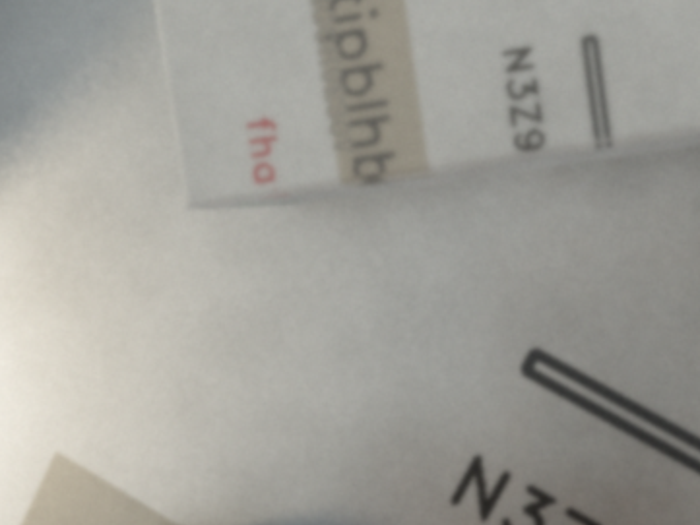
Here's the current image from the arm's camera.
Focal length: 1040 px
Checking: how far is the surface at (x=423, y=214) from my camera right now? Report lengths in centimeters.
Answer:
Approximately 14.7 cm.
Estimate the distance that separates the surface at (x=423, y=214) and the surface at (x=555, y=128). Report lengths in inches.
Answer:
Around 1.7 in, point to point.
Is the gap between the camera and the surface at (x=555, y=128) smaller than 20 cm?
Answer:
Yes.
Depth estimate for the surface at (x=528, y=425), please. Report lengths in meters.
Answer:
The depth is 0.145 m.
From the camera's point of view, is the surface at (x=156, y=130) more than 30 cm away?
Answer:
No.
